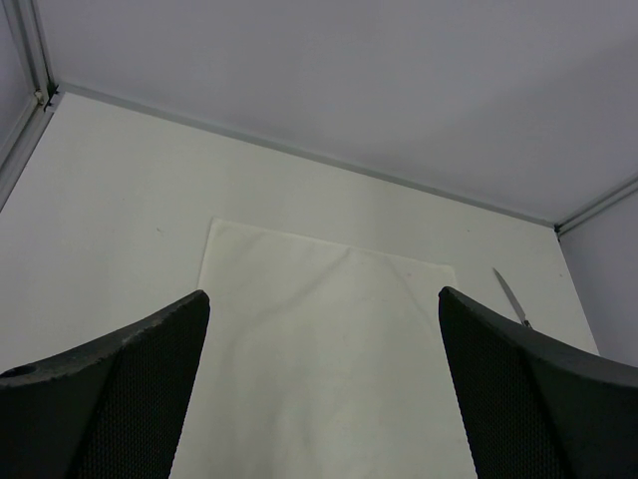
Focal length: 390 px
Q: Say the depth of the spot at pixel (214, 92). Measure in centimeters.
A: 67.5 cm
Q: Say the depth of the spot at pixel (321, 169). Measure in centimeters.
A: 78.1 cm
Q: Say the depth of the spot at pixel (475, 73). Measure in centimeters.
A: 65.1 cm
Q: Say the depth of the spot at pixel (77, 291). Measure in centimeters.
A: 50.3 cm
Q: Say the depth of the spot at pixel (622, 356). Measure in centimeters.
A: 84.5 cm
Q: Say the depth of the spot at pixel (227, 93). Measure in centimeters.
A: 67.8 cm
